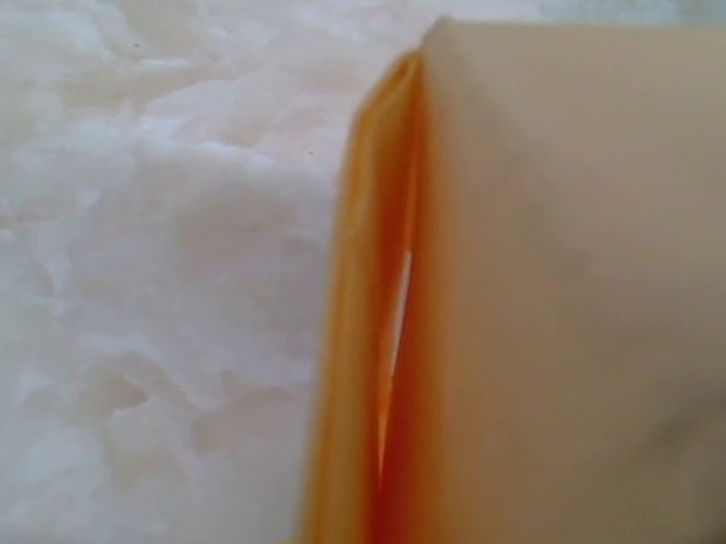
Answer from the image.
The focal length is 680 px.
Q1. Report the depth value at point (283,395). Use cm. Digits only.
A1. 14.8

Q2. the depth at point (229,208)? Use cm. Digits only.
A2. 17.7

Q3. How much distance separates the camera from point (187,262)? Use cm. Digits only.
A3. 16.6

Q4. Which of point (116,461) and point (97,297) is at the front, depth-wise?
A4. point (116,461)

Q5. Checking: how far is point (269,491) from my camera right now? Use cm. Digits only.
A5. 13.5

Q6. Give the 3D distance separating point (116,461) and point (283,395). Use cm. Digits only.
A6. 3.6

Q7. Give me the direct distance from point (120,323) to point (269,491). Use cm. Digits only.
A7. 5.2

